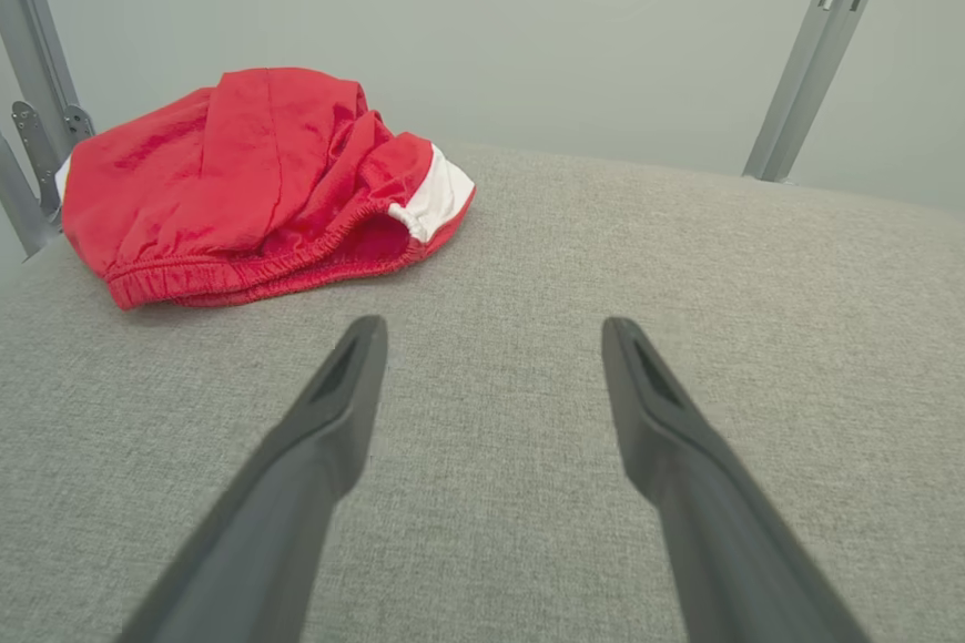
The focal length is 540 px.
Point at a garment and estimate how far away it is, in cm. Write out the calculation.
Position in the image: (252, 196)
Opposite edges: (63, 224), (433, 146)
Apparent size = sqrt((433 - 63)**2 + (224 - 146)**2) = 378 px
Physical size ~ 20.9 cm
Distance from the camera = focal length * physical size / apparent size = 540 * 20.9 / 378 = 29.9 cm
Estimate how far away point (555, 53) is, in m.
0.69
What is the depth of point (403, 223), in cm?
27.9
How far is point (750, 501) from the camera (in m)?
0.07
